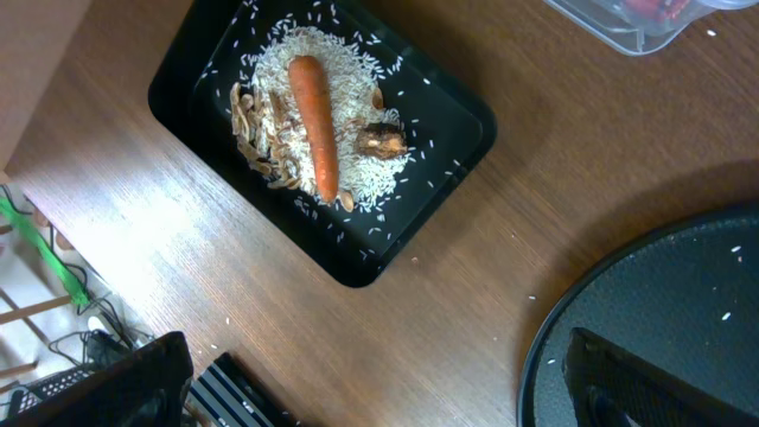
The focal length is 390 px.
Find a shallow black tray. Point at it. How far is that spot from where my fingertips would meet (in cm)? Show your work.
Where the fingertips would meet: pixel (377, 351), depth ≈ 9.5 cm
Shallow black tray: pixel (202, 69), depth ≈ 37.2 cm
Forward = object depth - fingertip depth = 37.2 - 9.5 = 27.7 cm
Right of the fingertips ≈ -17.3 cm
Down from the fingertips ≈ -17.5 cm
Straight-line distance = sqrt(forward^2 + right^2 + down^2) = sqrt(27.7^2 + (-17.3)^2 + (-17.5)^2) = 37.1 cm
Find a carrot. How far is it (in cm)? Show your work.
Pixel: (306, 72)
Edge pixels: (302, 56), (336, 194)
Size in pixels = sqrt((336 - 302)^2 + (194 - 56)^2) = 142 px
Actual size ≈ 11.9 cm
Depth = focal length * actual size / size in pixels = 390 * 11.9 / 142 = 32.7 cm
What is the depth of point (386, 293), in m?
0.368
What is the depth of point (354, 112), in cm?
33.4
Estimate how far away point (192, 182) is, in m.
0.400
